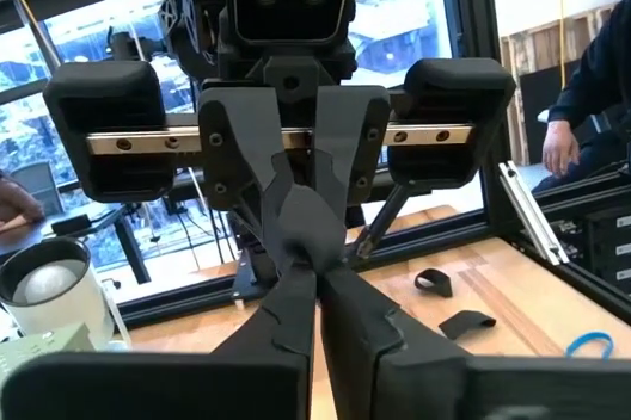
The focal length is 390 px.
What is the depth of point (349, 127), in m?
0.144
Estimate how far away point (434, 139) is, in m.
0.175
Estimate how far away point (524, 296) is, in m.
0.442
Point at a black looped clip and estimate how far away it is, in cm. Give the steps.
Location: (433, 280)
Endpoints: (416, 275), (451, 287)
Apparent size = sqrt((451 - 416)^2 + (287 - 275)^2) = 37 px
True size ≈ 5.1 cm
Distance = focal length * true size / apparent size = 390 * 5.1 / 37 = 53.8 cm
